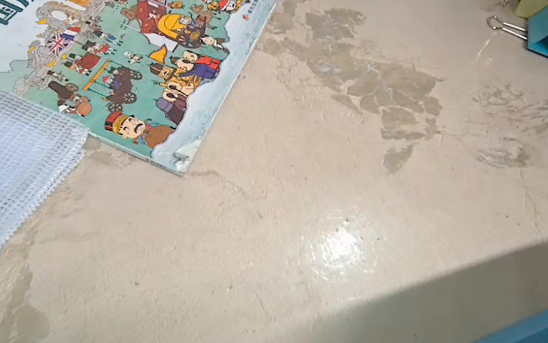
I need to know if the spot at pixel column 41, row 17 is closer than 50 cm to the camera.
Yes.

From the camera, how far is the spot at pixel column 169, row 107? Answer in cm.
29.7 cm.

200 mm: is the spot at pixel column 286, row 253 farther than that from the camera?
Yes.

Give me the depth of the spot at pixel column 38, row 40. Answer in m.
0.300 m.

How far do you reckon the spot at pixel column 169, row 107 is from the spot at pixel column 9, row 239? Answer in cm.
11.8 cm.

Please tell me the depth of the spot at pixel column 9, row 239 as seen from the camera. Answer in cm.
22.5 cm.

